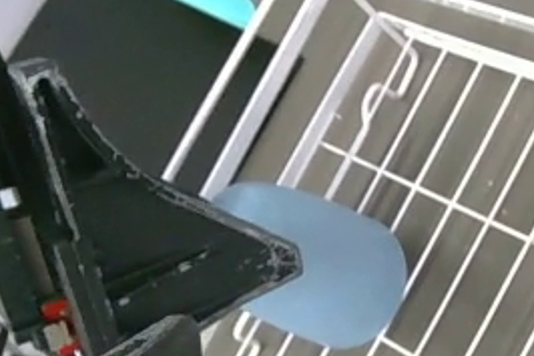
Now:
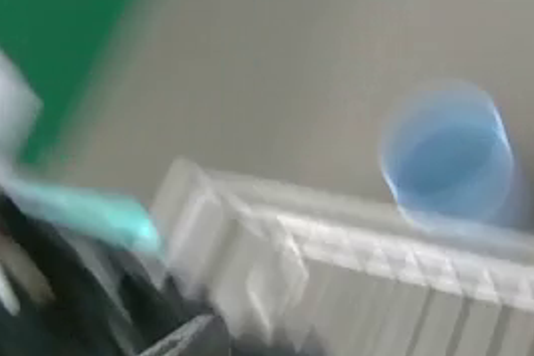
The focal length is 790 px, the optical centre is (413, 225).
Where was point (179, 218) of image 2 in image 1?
[292, 18]
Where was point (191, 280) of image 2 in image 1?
[302, 92]
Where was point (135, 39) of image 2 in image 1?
out of view
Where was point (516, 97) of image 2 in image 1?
out of view
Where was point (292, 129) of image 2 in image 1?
out of view
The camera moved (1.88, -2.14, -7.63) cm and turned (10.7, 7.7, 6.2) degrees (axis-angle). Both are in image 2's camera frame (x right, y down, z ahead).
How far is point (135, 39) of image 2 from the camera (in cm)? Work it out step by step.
Same point in image 1: out of view, so can't triangulate
Estimated depth ≈ 78.6 cm
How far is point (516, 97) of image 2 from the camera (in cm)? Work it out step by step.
Same point in image 1: out of view, so can't triangulate
Estimated depth ≈ 58.6 cm
